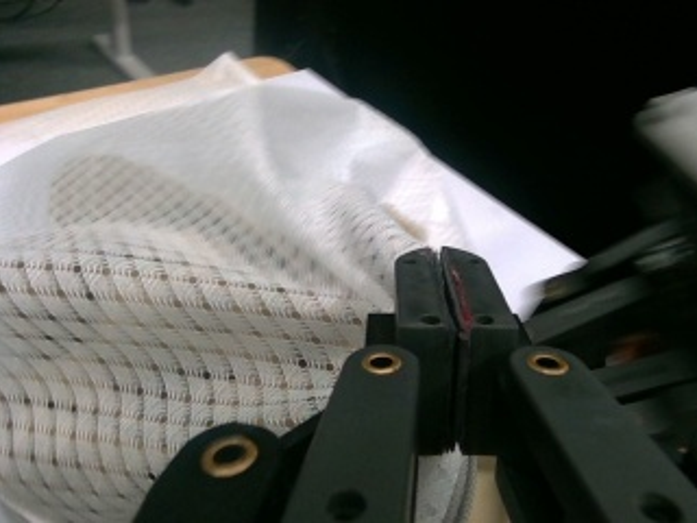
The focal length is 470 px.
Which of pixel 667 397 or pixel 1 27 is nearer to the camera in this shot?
pixel 667 397

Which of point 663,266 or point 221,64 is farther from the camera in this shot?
point 221,64

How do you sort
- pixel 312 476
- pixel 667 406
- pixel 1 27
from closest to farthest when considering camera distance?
1. pixel 312 476
2. pixel 667 406
3. pixel 1 27

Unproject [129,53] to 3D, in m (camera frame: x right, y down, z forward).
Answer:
(-0.797, -0.763, 1.798)

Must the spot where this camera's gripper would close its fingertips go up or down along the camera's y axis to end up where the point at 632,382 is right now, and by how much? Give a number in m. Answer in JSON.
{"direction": "down", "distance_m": 0.027}

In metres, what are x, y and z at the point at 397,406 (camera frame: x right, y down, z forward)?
(0.007, 0.019, 0.062)

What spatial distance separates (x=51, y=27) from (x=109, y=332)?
2072mm

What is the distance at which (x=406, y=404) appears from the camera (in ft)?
0.20

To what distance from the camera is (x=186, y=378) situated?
13.3cm

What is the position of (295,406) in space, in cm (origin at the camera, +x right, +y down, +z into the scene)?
(-1.4, 3.9, 13.0)

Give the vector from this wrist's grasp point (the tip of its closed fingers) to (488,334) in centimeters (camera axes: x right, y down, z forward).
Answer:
(0.4, 0.5, -3.5)

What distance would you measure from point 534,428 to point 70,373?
0.12 meters

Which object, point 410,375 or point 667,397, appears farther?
point 667,397

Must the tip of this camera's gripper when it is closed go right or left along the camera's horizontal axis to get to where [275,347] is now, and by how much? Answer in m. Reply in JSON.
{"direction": "left", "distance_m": 0.039}

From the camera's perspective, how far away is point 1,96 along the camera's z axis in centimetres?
144.2

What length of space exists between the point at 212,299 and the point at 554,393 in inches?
3.42

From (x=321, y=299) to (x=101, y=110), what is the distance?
32.7 cm

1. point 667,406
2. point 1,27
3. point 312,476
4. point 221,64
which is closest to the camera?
point 312,476

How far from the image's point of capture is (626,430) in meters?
0.06

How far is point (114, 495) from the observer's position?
13.1cm

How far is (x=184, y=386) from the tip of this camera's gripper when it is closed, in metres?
0.07

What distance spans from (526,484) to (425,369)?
2.3 cm

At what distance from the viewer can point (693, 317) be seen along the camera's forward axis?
0.429 ft

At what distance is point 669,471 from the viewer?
48mm

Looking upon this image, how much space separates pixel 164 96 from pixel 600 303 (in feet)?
1.22

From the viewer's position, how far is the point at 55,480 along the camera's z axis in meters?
0.14

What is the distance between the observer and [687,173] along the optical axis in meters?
0.12
